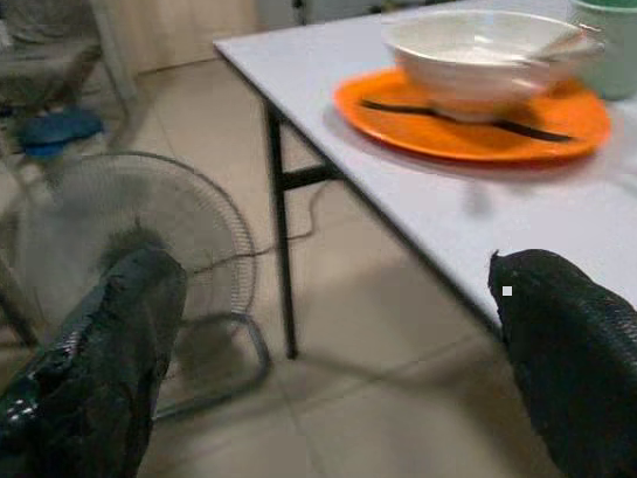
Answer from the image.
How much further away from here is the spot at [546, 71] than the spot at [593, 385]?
~26.4 cm
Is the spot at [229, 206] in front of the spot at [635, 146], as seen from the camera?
no
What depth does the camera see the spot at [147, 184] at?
~81.4 cm
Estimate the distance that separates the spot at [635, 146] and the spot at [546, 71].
~10.7 cm
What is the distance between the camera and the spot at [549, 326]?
~7.9 cm
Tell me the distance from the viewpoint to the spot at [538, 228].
~29.9 cm
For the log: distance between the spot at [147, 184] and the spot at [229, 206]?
~15.1 cm
